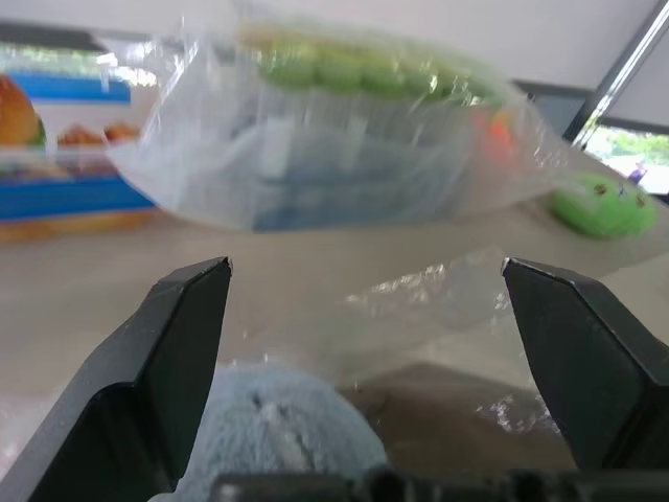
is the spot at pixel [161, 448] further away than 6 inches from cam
No

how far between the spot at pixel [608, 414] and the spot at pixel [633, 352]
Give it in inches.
~0.5 inches

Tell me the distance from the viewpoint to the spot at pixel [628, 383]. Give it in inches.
~2.5 inches

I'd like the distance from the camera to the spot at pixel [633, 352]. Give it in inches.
~2.5 inches

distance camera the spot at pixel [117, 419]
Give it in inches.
~2.3 inches

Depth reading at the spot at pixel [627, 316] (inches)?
~2.8 inches

